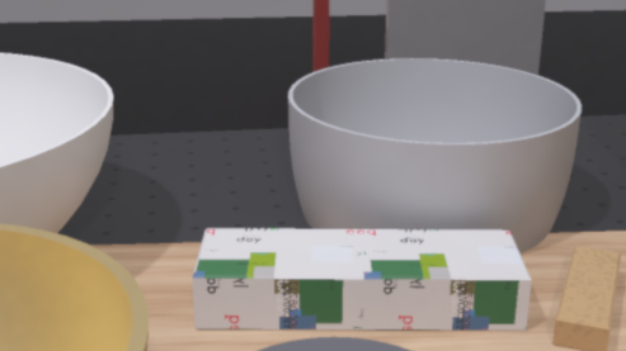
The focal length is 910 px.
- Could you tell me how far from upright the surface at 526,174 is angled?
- ~2 degrees
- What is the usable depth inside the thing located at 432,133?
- ~4 centimetres
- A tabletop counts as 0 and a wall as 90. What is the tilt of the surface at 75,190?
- ~66 degrees
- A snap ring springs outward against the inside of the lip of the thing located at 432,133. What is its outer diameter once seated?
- ~11 centimetres
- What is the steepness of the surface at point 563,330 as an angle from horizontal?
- ~90 degrees
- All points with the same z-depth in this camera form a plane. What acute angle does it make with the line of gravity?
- ~22 degrees
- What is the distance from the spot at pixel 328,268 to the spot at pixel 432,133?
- ~15 centimetres
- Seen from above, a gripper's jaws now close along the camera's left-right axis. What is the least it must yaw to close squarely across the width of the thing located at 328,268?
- ~90 degrees
